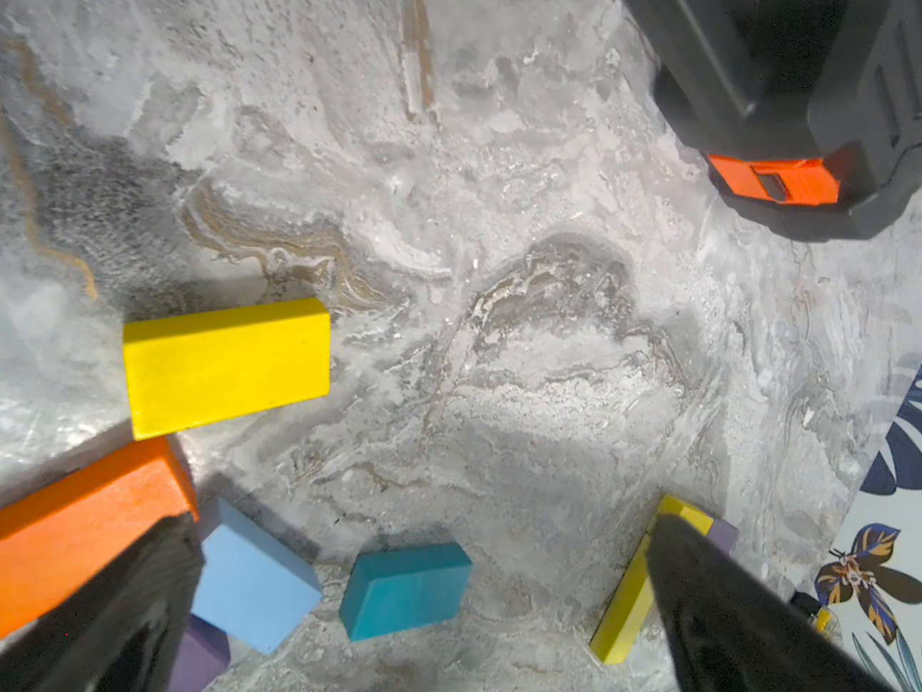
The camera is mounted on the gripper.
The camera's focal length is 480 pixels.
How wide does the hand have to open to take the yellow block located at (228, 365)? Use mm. Probably around 33 millimetres.
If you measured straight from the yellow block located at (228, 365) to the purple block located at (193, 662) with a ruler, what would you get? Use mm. roughly 105 millimetres
